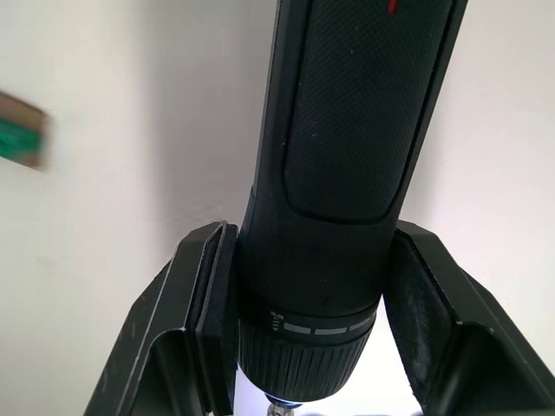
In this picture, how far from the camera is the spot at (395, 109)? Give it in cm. 6.3 cm
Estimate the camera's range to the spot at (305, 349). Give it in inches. 3.2 in
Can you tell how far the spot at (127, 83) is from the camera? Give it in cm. 14.1 cm
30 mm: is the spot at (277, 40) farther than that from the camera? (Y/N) Y
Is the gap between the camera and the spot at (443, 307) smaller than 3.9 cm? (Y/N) N
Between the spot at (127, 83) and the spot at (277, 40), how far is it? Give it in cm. 10.3 cm
